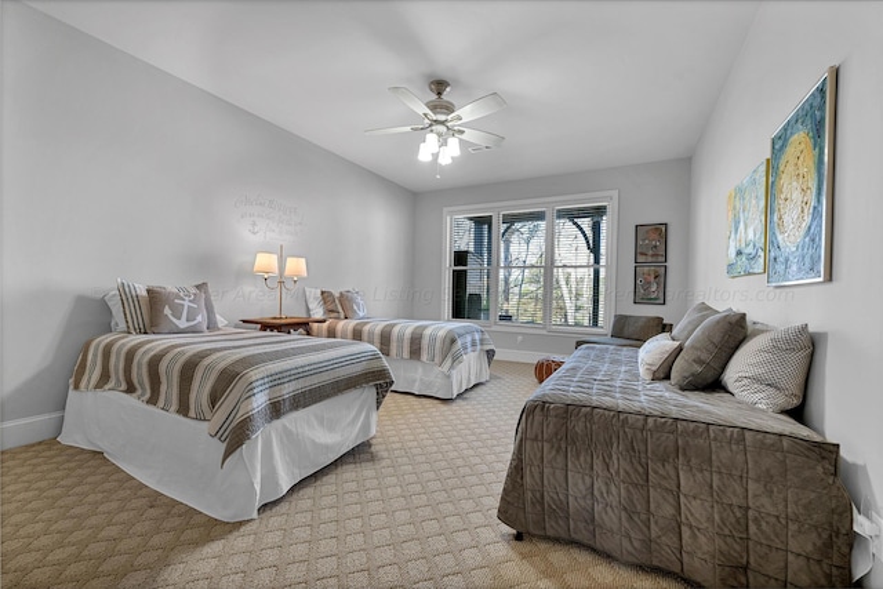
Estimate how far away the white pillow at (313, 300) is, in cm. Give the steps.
Endpoints: (311, 287), (317, 317)
Real span ≈ 34.7 cm
Apparent span = √((317 - 311)² + (317 - 287)²) = 31 px
Focal length ≈ 380 px
Depth = focal length · real span / apparent span = 380 · 34.7 / 31 = 425.4 cm
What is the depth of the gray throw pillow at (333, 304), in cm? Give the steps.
Endpoints: (329, 290), (334, 318)
Real span ≈ 33.7 cm
Apparent span = √((334 - 329)² + (318 - 290)²) = 28 px
Depth = focal length · real span / apparent span = 380 · 33.7 / 28 = 457.4 cm
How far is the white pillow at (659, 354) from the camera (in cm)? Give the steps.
Endpoints: (659, 334), (659, 380)
Real span ≈ 25.1 cm
Apparent span = 380 - 334 = 46 px
Depth = focal length · real span / apparent span = 380 · 25.1 / 46 = 207.3 cm
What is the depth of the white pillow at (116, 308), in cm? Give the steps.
Endpoints: (109, 290), (120, 332)
Real span ≈ 29.5 cm
Apparent span = √((120 - 109)² + (332 - 290)²) = 43 px
Depth = focal length · real span / apparent span = 380 · 29.5 / 43 = 260.7 cm
